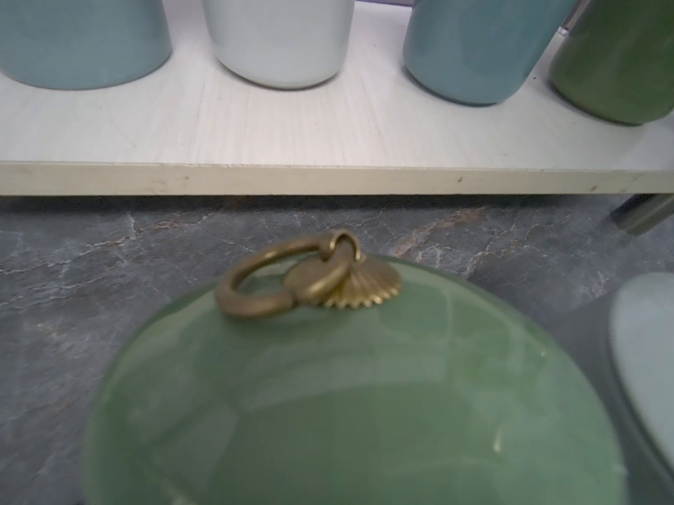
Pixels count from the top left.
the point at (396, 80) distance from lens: 16.8 cm.
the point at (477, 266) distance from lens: 18.4 cm.
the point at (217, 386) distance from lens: 5.4 cm.
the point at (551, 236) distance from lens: 20.9 cm.
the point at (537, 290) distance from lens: 18.1 cm.
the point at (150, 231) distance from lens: 16.3 cm.
